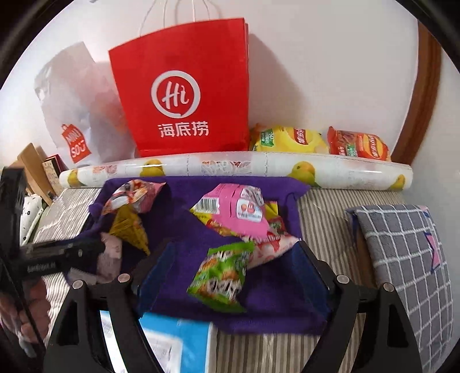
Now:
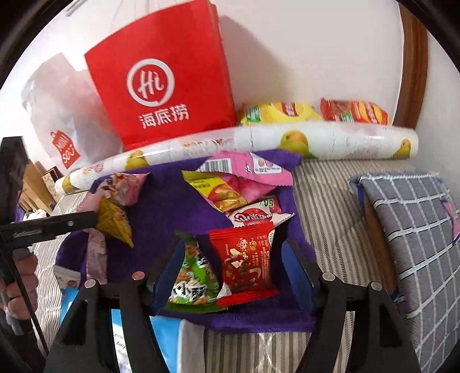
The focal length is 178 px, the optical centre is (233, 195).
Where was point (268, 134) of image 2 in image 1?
[281, 162]
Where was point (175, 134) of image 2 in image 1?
[193, 149]
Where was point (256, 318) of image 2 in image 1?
[266, 322]
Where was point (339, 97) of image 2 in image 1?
[347, 128]
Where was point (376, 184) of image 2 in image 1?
[369, 217]
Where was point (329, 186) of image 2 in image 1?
[328, 213]
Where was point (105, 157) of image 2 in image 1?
[118, 159]
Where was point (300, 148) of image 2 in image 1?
[307, 178]
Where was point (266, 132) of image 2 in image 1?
[280, 160]
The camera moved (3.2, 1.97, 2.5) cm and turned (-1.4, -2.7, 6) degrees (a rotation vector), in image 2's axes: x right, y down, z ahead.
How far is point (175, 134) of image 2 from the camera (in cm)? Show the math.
Match in image 1: (193, 149)
Lens distortion: too large to triangulate
Estimated depth ~ 28.4 cm
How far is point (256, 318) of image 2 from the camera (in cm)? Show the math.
Match in image 1: (266, 322)
Lens distortion: too large to triangulate
Estimated depth ~ 10.8 cm
